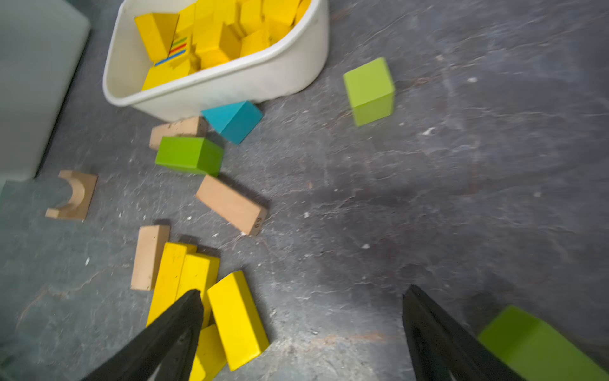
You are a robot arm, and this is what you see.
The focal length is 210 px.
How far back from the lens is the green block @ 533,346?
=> Depth: 10.1 centimetres.
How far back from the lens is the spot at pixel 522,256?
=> Depth: 13.0 centimetres.
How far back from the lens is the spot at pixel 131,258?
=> Depth: 24.8 centimetres.
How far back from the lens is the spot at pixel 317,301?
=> Depth: 16.6 centimetres.
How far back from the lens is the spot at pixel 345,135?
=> Depth: 18.7 centimetres.
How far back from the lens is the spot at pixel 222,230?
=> Depth: 21.1 centimetres.
